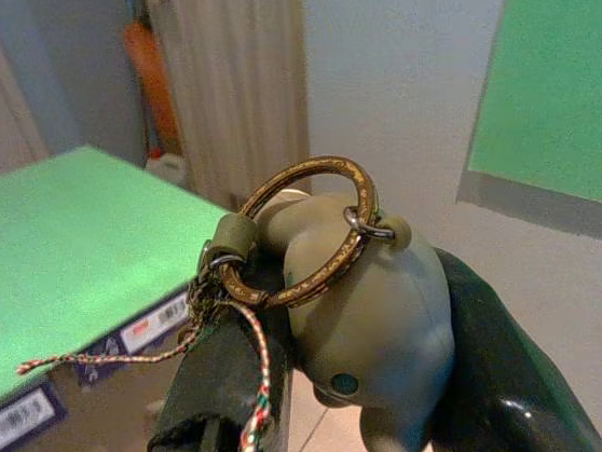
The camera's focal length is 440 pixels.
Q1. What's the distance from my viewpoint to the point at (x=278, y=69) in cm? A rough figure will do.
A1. 91 cm or so.

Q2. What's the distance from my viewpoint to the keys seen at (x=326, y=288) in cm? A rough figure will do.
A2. 7 cm or so.

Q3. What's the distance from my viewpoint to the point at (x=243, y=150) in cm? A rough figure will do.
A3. 108 cm or so.

